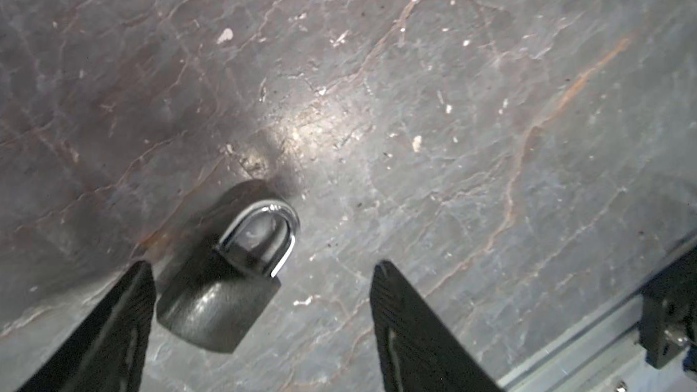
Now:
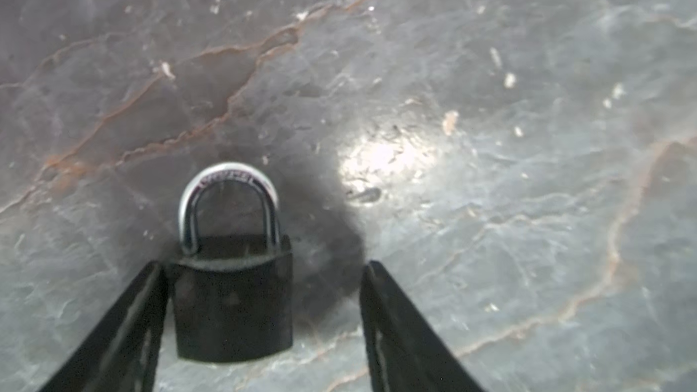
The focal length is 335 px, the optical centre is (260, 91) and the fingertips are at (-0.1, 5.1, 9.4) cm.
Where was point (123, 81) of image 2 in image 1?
[197, 164]
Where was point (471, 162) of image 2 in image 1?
[430, 165]
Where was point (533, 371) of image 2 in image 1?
[473, 287]
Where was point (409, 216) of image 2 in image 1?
[396, 210]
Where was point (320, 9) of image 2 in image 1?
[333, 85]
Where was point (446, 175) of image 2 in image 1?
[417, 178]
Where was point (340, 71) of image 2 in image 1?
[349, 124]
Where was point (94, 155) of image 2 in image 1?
[177, 225]
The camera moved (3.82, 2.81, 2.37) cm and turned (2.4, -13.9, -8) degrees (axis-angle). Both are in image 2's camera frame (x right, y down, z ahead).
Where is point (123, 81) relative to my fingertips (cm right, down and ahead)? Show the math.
Same point in image 1: (197, 164)
Lens distortion: small
Corrected for the turn = (197, 164) rotated by (-2.4, 13.9, 8) degrees = (268, 174)
Parallax in x = 268 − 123 = 145 px
Pixels from centre = 268 − 260 = 8 px
Depth = (focal length × move right − pixels from centre × move ahead) / parallax = (335 × 3.82 − 8 × 2.37) / 145 = (1279.7 − 18.96) / 145 = 1260.74 / 145 = 8.7 cm
Right of the camera = (x − centre x) × depth / focal length = (123 − 260) × 8.7 / 335 = -3.6 cm
Down from the camera = (y − centre y) × depth / focal length = (81 − 91) × 8.7 / 335 = -0.3 cm
Offset = (right, down, depth) − fingertips = (-3.6, -0.3, 8.7) − (-0.1, 5.1, 9.4) = (-3.5, -5.4, -0.7) cm
Between the fingers? no
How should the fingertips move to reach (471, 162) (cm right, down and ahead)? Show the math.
Same point in image 1: (430, 165)
Lens distortion: small
Corrected for the turn = (430, 165) rotated by (-2.4, 13.9, 8) degrees = (536, 228)
Parallax in y = 228 − 162 = 66 px
Pixels from centre = 228 − 91 = 137 px
Depth = (focal length × move down − pixels from centre × move ahead) / parallax = (335 × 2.81 − 137 × 2.37) / 66 = (941.35 − 324.69) / 66 = 616.66 / 66 = 9.3 cm
Right of the camera ≈ 5.9 cm
Down from the camera ≈ 1.8 cm
Offset = (right, down, depth) − fingertips = (5.9, 1.8, 9.3) − (-0.1, 5.1, 9.4) = (6.0, -3.3, -0.1) cm
Between the fingers? no
